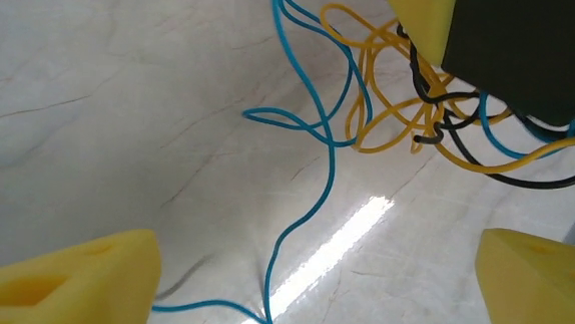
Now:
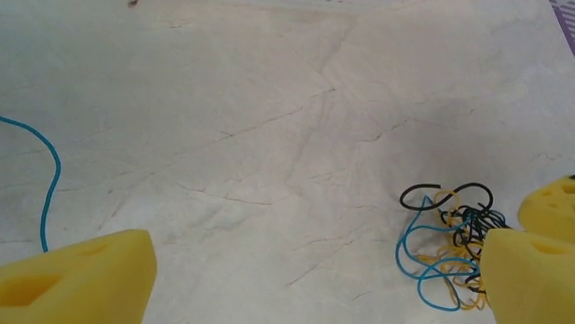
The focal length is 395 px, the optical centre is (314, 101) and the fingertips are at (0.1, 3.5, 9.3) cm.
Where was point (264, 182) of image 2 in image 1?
[63, 62]
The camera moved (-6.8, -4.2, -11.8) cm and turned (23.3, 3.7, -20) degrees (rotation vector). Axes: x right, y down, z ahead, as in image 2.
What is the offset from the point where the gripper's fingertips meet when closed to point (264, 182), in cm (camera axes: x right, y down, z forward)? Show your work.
Same point in image 1: (63, 62)
Lens distortion: small
With the camera's turn undone = (63, 62) rotated by (-23.3, -3.7, 20) degrees = (28, 131)
Parallax in x = 28 - 264 = -236 px
Pixels from centre = 28 - 314 = -286 px
Depth = (focal length * move right - pixels from centre * move ahead) / parallax = (395 * (-6.8) - (-286) * (-11.8)) / (-236) = (-2686 - 3374.8) / (-236) = -6060.8 / (-236) = 25.7 cm
Right of the camera = (x - centre x) * depth / focal length = (264 - 314) * 25.7 / 395 = -3.3 cm
Down from the camera = (y - centre y) * depth / focal length = (182 - 101) * 25.7 / 395 = 5.3 cm
From the fingertips = (right, down, depth) - fingertips = (-3.3, 5.3, 25.7) - (0.1, 3.5, 9.3) = (-3.4, 1.8, 16.4) cm
Would closing now pinch that exact spot? no
